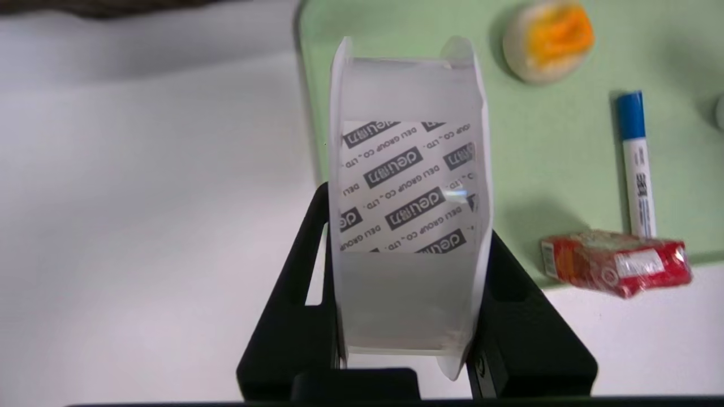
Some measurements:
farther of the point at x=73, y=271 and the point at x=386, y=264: The point at x=73, y=271.
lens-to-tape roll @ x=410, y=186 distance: 8.1 cm.
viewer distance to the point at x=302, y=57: 29.7 cm.
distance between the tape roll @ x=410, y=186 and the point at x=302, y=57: 25.2 cm.
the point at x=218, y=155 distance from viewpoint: 30.0 cm.
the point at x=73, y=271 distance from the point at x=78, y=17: 20.9 cm.
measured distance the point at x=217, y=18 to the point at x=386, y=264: 29.6 cm.
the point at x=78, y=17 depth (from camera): 29.4 cm.
